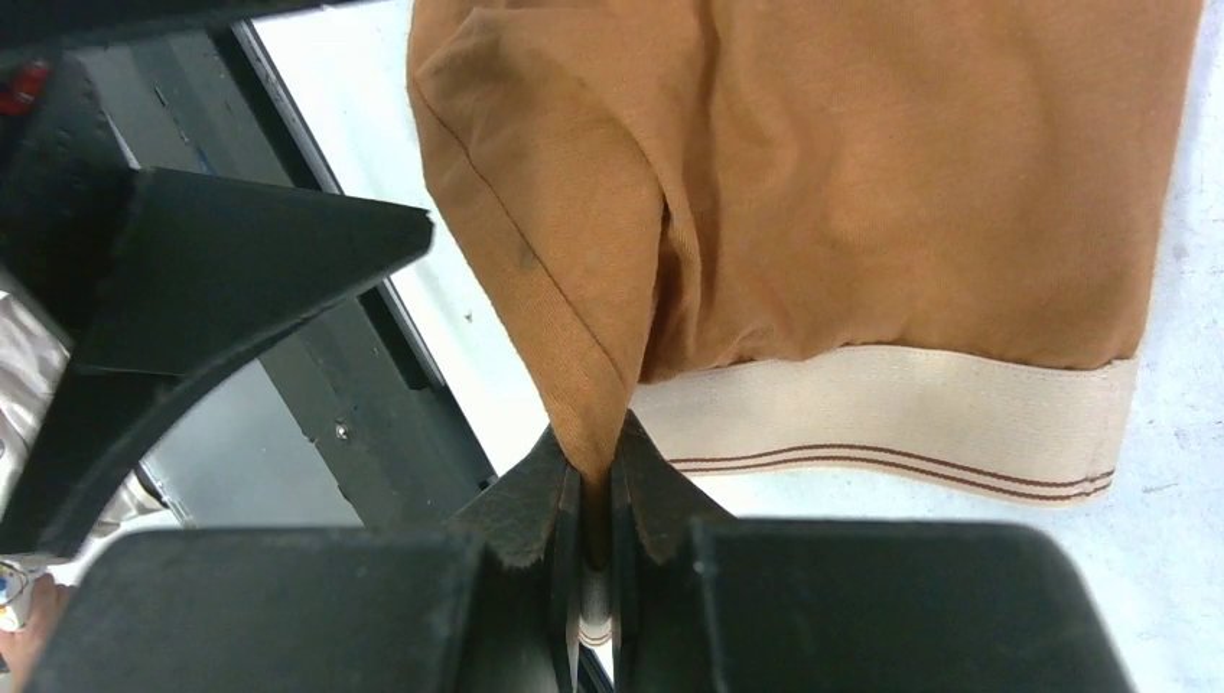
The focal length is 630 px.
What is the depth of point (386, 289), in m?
0.294
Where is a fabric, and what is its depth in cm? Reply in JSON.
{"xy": [754, 186], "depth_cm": 15.1}
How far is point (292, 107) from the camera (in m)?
0.267
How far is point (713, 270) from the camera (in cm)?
15.9
